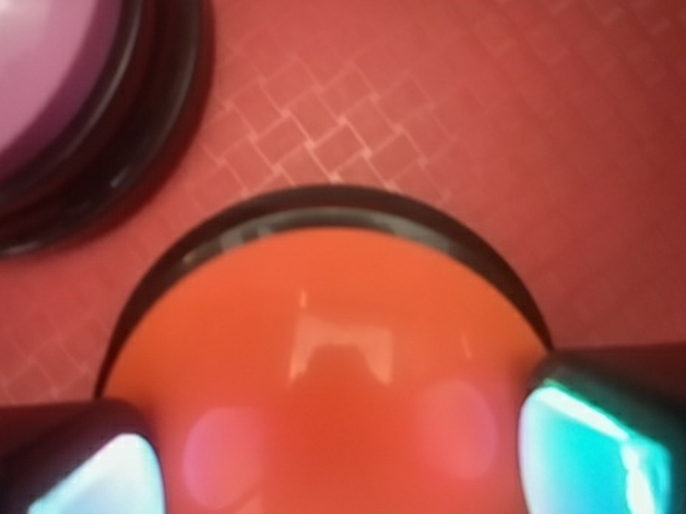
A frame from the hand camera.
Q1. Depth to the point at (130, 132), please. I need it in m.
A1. The point at (130, 132) sits about 0.084 m away.

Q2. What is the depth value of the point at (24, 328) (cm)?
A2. It's 9.8 cm away.

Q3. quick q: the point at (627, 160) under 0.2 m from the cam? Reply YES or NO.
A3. YES.

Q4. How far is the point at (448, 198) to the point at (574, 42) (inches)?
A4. Best guess: 1.8 in.

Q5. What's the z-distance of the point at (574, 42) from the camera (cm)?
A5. Maybe 10.4 cm.

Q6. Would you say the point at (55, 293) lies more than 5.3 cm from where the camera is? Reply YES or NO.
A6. YES.

